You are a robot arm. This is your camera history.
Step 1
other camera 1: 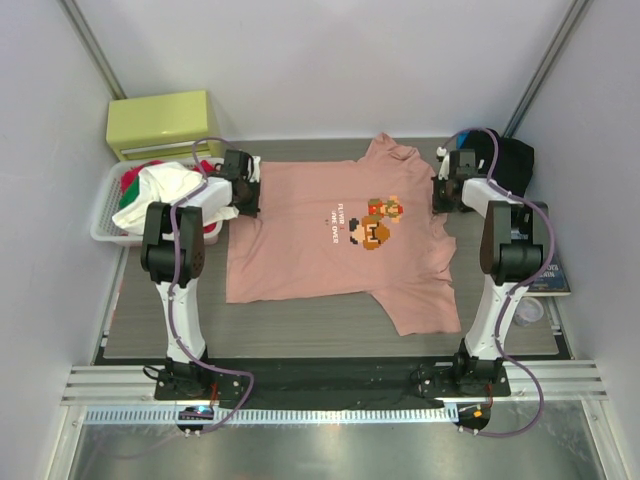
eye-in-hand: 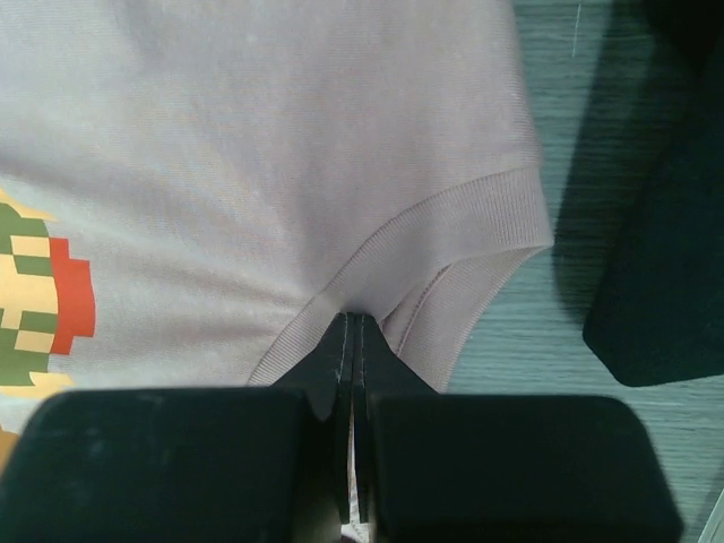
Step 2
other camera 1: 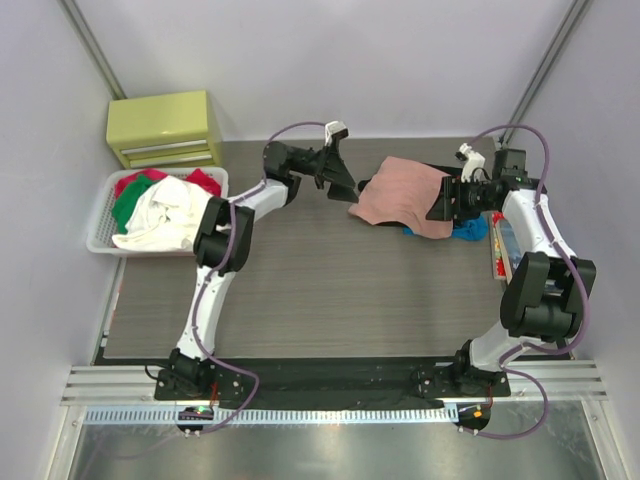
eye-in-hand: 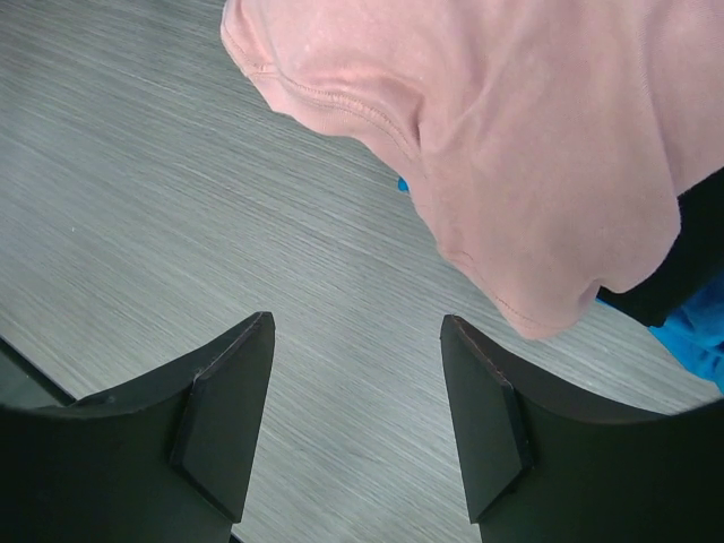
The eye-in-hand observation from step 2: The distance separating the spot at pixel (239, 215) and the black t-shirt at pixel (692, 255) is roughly 277 mm.
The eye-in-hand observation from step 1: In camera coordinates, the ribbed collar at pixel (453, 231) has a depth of 139 mm.
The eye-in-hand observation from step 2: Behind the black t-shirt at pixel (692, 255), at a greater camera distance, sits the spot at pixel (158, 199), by 201 mm.
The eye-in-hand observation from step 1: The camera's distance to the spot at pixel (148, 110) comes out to 132 mm.
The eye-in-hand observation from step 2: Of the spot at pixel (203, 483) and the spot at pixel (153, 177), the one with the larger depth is the spot at pixel (153, 177).
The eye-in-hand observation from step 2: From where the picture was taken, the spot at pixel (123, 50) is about 359 mm away.
